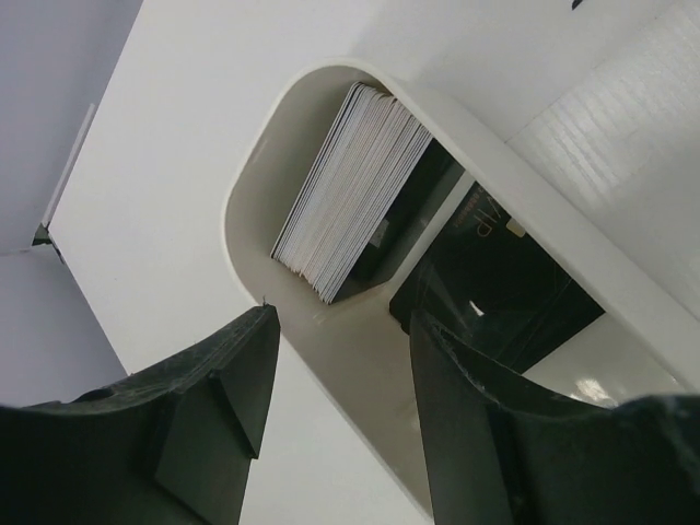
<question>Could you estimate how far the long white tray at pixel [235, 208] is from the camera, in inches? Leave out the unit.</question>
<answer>7.2</answer>
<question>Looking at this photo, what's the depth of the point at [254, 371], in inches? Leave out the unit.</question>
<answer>4.6</answer>
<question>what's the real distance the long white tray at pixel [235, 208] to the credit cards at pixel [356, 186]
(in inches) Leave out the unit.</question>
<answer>2.1</answer>
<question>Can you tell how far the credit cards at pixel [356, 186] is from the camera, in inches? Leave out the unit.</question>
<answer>6.9</answer>
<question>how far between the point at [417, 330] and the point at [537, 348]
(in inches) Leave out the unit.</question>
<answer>3.5</answer>
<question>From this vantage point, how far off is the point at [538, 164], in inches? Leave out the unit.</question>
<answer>7.2</answer>
